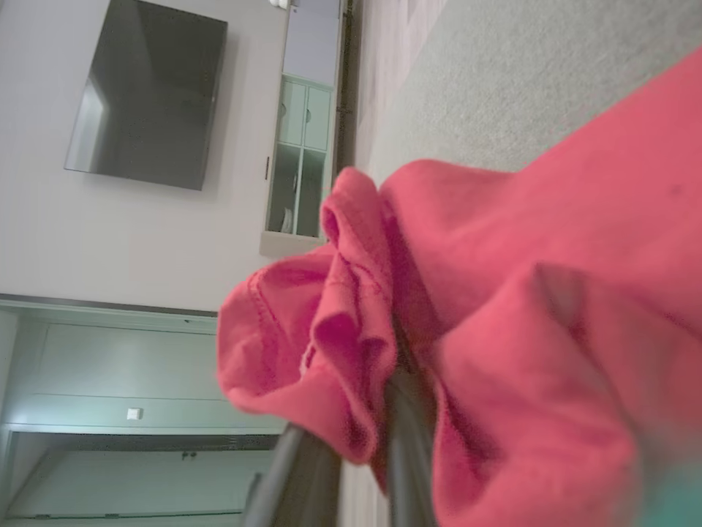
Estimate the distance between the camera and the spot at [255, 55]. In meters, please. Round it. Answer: 2.7m
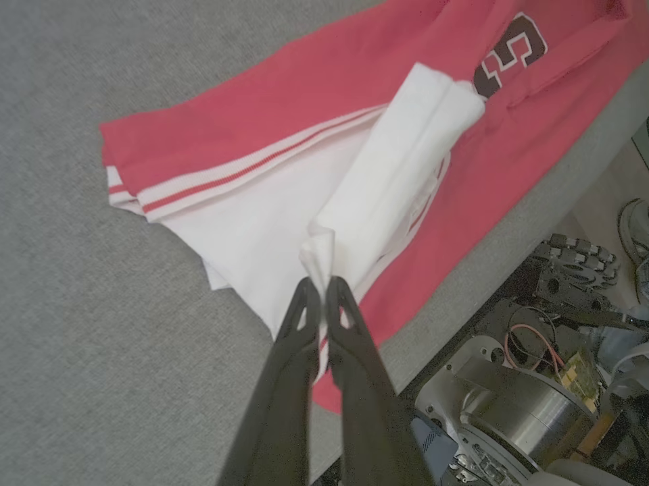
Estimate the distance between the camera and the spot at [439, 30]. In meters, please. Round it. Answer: 0.2m
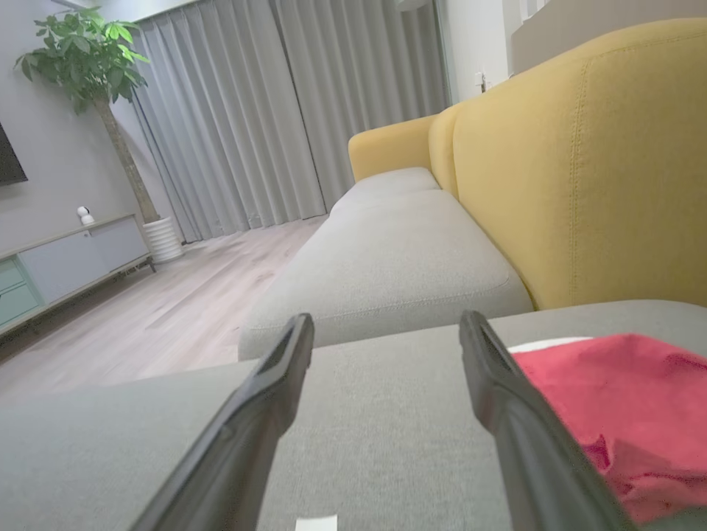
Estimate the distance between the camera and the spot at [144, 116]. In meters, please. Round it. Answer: 3.9m
